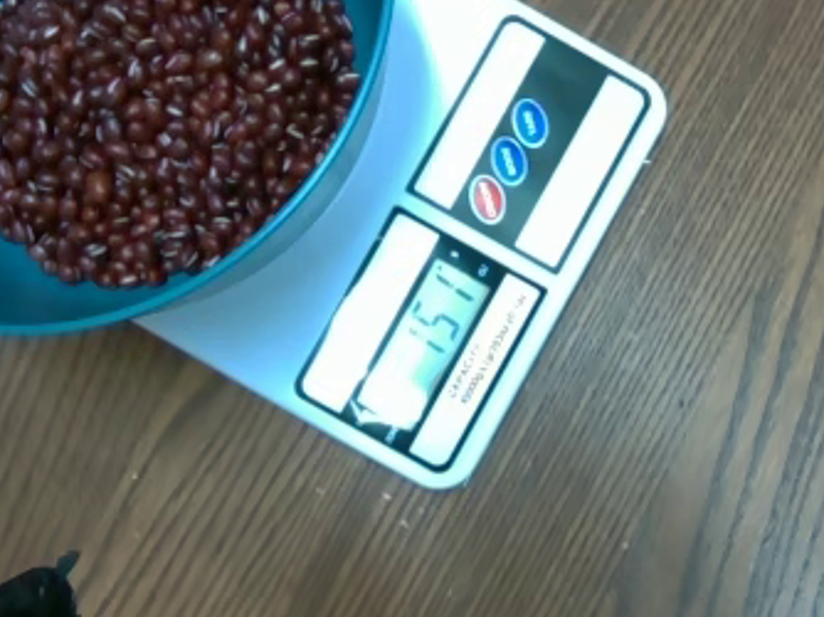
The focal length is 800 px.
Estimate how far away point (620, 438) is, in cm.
26.2
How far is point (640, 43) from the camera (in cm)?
27.6
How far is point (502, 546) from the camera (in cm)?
26.0
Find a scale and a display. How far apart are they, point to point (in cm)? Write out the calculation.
Scale: pixel (386, 334), depth ~ 25.4 cm
Display: pixel (447, 304), depth ~ 25.4 cm
Difference in the image plane ~ 2.2 cm
Depth difference = 25.4 - 25.4 = 0.0 cm
Distance = sqrt(difference in the image plane**2 + depth difference**2) = sqrt(2.2**2 + 0.0**2) = 2.2 cm
